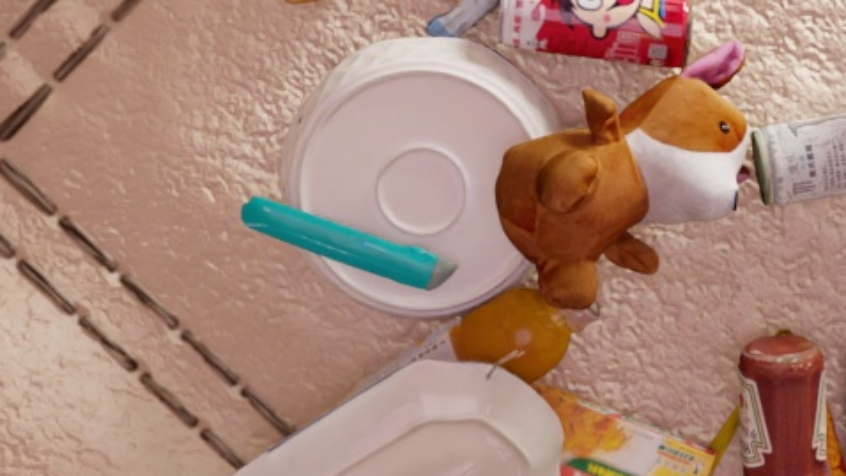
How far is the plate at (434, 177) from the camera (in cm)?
113.1
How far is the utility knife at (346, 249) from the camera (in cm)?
110.8
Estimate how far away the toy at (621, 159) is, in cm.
108.8
